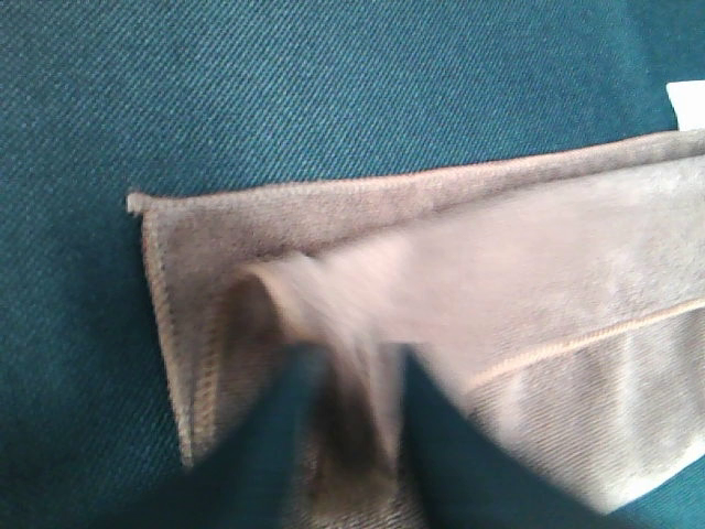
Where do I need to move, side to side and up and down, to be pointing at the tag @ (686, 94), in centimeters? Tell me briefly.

About 16.9 cm right and 4.4 cm up.

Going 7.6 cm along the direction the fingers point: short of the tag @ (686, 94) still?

Yes.

